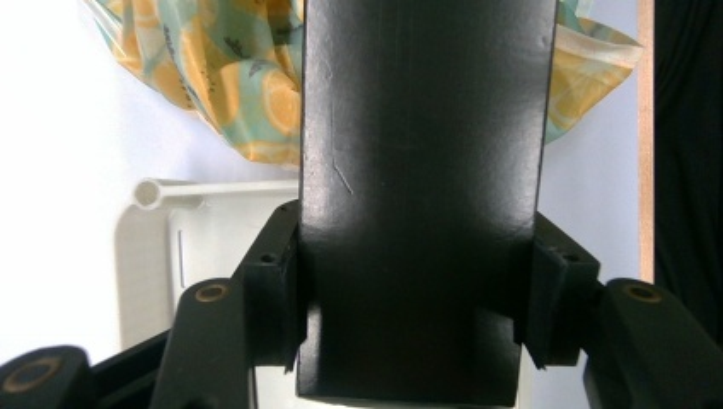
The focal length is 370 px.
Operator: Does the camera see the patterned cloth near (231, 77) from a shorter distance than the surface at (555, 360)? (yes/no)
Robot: no
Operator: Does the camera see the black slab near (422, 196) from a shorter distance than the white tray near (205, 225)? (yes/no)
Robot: yes
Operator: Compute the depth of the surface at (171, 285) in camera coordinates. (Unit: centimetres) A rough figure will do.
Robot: around 22 centimetres
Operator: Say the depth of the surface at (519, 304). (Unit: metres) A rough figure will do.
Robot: around 0.08 metres
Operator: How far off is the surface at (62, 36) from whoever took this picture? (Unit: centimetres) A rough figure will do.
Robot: around 23 centimetres
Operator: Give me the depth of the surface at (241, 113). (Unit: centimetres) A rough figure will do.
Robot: around 14 centimetres
